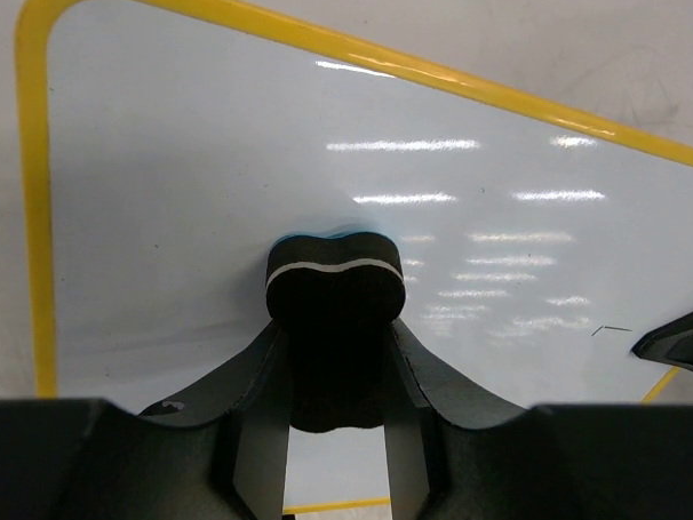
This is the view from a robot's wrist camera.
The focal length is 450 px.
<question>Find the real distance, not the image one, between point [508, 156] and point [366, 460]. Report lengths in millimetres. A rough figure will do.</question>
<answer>approximately 154 mm</answer>
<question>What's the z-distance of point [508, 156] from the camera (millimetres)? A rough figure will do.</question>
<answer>approximately 140 mm</answer>
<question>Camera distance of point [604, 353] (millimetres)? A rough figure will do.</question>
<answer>approximately 217 mm</answer>
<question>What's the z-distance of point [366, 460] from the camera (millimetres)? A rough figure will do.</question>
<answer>approximately 214 mm</answer>
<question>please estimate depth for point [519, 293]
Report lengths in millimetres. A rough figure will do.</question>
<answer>approximately 176 mm</answer>
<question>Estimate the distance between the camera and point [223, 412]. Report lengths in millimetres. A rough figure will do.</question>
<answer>approximately 70 mm</answer>
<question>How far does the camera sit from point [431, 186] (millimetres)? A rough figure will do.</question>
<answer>approximately 140 mm</answer>
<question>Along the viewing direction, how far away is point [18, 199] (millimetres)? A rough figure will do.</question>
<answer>approximately 207 mm</answer>
